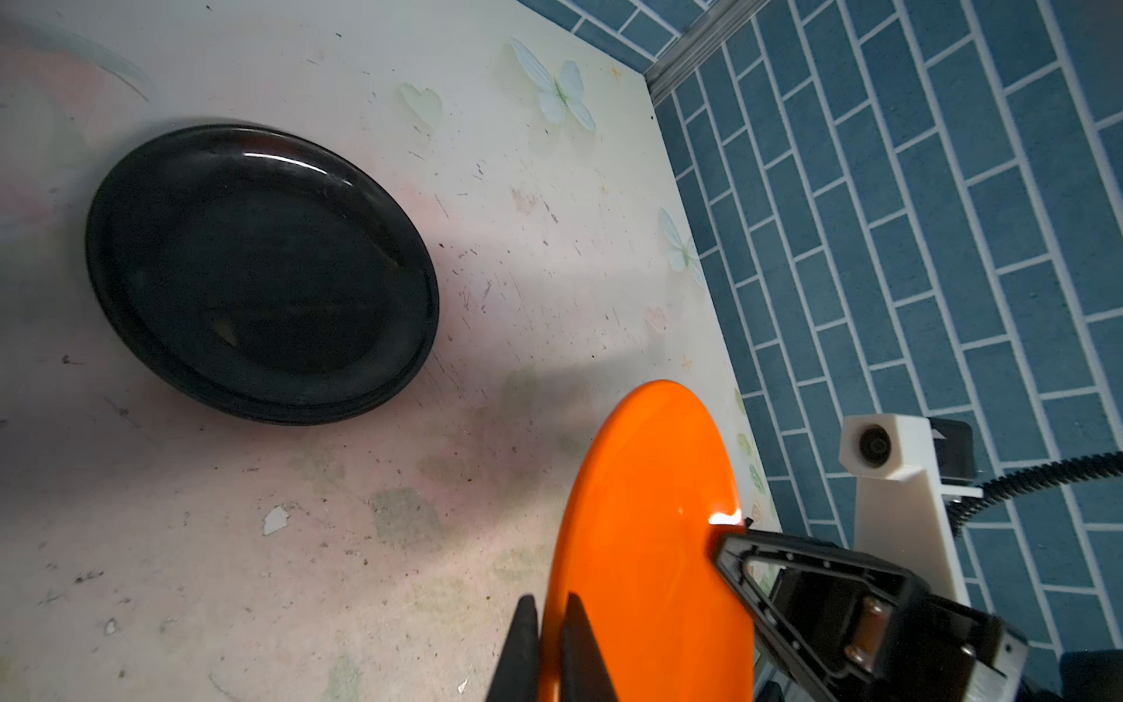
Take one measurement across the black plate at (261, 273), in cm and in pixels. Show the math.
Actual span ~ 14.5 cm
Edge pixels: (199, 400), (324, 148)
Apparent span = sqrt((324 - 199)**2 + (400 - 148)**2) = 281 px
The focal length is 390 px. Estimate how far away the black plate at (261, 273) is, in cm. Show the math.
Distance = focal length * actual span / apparent span = 390 * 14.5 / 281 = 20.1 cm
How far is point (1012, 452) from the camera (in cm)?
42.2
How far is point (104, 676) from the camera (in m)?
0.147
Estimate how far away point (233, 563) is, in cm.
17.8
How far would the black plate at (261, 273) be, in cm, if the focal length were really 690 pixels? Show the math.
Distance = focal length * actual span / apparent span = 690 * 14.5 / 281 = 35.6 cm
